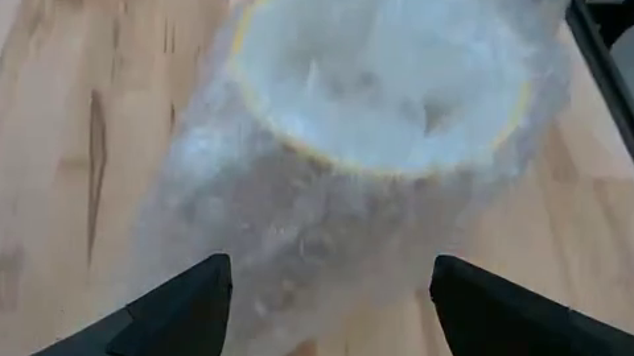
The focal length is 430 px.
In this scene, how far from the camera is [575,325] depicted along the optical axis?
6.9 cm

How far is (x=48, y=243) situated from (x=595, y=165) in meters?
0.290

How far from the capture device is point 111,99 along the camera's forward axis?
239mm

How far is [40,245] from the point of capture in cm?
19.2

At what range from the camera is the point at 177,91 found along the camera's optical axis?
0.806 feet

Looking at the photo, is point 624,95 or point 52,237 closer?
point 52,237

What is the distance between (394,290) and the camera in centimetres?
19.7

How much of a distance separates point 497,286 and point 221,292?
2.27 inches

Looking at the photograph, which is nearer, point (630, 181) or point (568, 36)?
point (630, 181)

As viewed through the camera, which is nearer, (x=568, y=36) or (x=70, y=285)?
(x=70, y=285)

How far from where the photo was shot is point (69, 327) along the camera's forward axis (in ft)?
0.576

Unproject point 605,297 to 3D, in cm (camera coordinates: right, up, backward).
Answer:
(13.8, -5.7, -20.6)

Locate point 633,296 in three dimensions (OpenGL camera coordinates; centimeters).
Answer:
(15.2, -5.7, -20.7)

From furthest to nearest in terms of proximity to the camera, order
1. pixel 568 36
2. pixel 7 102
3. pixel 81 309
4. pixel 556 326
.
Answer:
pixel 568 36 → pixel 7 102 → pixel 81 309 → pixel 556 326

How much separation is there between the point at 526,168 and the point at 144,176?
0.205 meters

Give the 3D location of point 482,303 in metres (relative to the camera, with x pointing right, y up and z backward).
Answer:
(0.033, -0.025, -0.084)

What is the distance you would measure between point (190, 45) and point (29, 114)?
0.099m

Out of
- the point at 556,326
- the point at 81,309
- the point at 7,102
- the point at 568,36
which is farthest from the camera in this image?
the point at 568,36

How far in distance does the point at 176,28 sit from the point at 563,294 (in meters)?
0.264

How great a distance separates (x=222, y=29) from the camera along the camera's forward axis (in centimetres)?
27.5

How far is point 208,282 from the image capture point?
85mm

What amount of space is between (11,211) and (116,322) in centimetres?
17.7

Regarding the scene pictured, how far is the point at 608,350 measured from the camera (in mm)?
62
